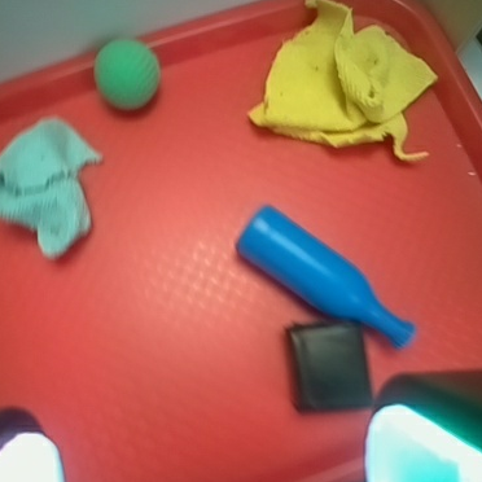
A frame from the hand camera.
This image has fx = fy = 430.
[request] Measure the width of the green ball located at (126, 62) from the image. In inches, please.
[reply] Just about 1.6 in.
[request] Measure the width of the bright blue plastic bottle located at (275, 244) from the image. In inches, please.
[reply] Just about 1.2 in.
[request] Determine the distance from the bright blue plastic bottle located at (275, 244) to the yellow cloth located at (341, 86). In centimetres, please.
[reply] Around 12.5 cm.
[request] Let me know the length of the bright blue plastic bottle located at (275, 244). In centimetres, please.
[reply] I'd put the bright blue plastic bottle located at (275, 244) at 11.2 cm.
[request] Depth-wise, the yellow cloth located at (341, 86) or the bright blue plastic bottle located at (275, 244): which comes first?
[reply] The bright blue plastic bottle, I think.
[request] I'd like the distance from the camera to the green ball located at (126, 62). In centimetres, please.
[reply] 25.0 cm, roughly.
